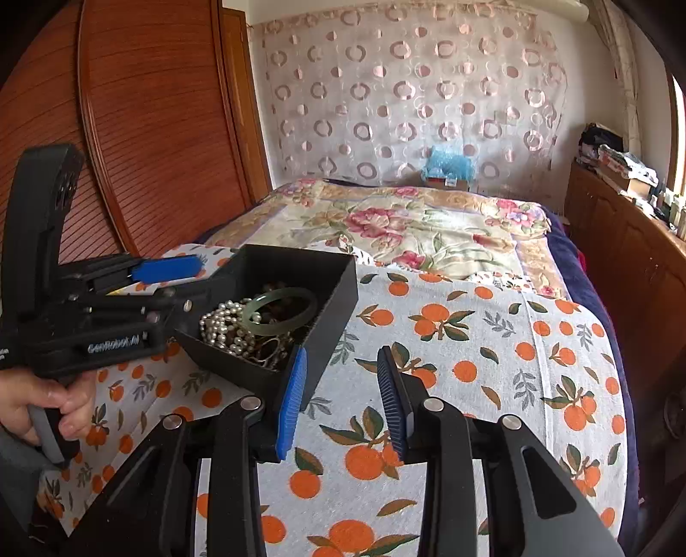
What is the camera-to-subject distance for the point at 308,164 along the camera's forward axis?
2029 mm

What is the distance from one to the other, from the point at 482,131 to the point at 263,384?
1.994 m

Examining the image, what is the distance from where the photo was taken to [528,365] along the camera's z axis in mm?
182

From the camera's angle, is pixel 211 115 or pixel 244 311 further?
pixel 211 115

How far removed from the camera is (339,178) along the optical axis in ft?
6.662

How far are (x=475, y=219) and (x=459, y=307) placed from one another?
914mm

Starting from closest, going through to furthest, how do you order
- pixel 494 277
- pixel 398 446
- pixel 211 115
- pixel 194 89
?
pixel 398 446 < pixel 494 277 < pixel 194 89 < pixel 211 115

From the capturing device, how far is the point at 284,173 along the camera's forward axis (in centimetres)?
214.2

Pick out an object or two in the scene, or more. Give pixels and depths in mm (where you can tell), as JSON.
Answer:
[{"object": "wooden wardrobe", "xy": [150, 128], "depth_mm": 652}, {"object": "orange-print cloth", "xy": [472, 343], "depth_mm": 212}, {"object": "black open box", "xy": [331, 295]}, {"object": "green jade bangle", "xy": [278, 327]}]

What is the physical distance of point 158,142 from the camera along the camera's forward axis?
71.0 cm

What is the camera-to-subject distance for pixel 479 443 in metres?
0.064

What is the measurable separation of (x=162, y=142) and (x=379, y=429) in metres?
1.126

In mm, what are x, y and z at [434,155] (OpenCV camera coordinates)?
(675, -972, 1670)

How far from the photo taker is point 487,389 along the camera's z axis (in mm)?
176

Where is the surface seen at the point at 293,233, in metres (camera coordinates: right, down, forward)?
(-0.190, -0.219, 1.013)

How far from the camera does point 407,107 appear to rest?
1.501 metres

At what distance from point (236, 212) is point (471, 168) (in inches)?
60.62

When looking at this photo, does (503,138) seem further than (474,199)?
Yes
